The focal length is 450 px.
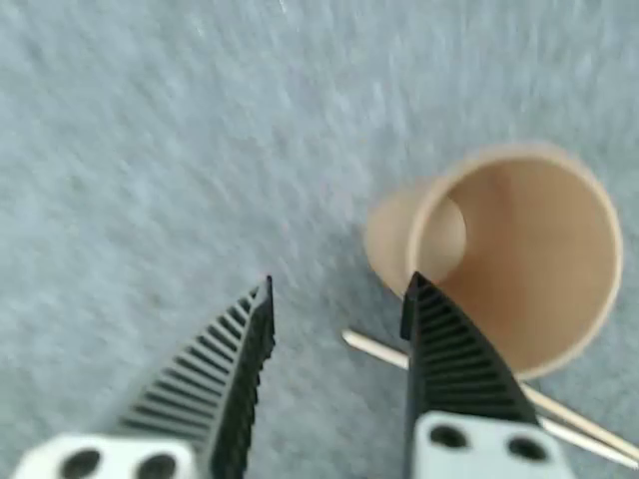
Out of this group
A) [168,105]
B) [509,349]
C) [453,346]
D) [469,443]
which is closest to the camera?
[469,443]

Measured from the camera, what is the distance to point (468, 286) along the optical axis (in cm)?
20.8

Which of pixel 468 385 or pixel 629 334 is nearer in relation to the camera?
pixel 468 385

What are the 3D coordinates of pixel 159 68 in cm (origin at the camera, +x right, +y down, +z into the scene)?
(-7.0, -7.6, 19.8)

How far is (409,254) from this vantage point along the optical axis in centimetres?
13.6

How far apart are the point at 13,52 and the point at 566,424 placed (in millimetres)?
323

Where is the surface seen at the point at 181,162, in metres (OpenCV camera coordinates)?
(-0.062, -0.037, 0.205)

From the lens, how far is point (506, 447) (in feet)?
0.241

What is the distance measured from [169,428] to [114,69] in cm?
16.9

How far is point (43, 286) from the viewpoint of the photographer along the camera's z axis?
206mm

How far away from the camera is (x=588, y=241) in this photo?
0.156 meters

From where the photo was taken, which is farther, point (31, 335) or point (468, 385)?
point (31, 335)

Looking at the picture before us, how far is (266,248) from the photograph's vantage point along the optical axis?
0.211m

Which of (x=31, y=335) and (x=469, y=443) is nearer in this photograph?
(x=469, y=443)

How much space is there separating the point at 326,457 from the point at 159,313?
0.111 meters

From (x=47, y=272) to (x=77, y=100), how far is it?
7.8cm

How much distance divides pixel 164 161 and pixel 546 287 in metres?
0.168

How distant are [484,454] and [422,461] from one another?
0.033 ft

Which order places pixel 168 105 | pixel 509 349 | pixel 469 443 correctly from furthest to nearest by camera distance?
1. pixel 168 105
2. pixel 509 349
3. pixel 469 443

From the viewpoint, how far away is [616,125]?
0.728 ft

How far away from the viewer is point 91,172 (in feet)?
0.659

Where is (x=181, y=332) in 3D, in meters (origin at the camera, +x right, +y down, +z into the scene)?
(-0.065, 0.042, 0.213)

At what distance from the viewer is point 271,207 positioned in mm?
210
